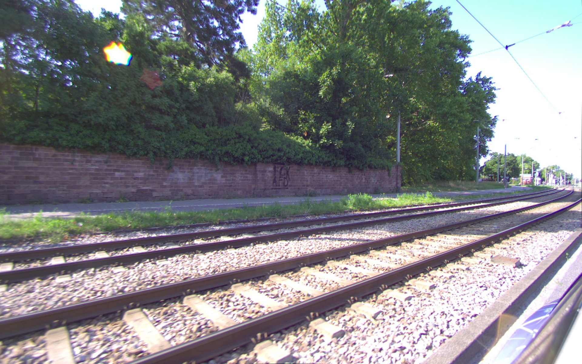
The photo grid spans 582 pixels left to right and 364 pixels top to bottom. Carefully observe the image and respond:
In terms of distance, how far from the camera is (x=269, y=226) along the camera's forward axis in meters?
8.42

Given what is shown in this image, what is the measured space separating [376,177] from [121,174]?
1815cm

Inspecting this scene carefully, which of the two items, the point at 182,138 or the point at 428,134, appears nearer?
the point at 182,138

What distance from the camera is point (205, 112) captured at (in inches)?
581

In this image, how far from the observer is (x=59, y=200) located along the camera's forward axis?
37.1 feet

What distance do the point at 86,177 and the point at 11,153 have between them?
2341 millimetres

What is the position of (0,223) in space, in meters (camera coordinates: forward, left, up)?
(6.74, 6.42, -0.96)

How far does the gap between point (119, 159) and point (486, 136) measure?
56.1 metres

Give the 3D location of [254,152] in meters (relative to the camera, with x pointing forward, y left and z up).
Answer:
(16.00, 1.74, 1.36)

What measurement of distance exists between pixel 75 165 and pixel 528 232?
1533cm

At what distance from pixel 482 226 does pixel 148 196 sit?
12966 mm

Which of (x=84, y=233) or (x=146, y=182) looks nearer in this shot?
(x=84, y=233)

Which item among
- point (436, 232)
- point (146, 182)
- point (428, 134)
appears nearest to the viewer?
point (436, 232)

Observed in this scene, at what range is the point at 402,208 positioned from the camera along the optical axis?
49.0ft

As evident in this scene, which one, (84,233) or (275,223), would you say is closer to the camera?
(84,233)

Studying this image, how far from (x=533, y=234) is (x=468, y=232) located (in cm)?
145

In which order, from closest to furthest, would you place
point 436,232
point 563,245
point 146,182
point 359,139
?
1. point 563,245
2. point 436,232
3. point 146,182
4. point 359,139

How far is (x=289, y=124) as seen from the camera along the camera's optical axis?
1952 centimetres

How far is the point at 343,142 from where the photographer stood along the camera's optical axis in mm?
19098

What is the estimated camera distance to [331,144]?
2013 cm

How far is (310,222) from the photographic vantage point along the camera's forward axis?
374 inches

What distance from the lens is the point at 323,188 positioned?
2040 cm

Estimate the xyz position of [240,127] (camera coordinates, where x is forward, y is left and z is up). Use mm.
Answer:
(15549, 2388, 2516)
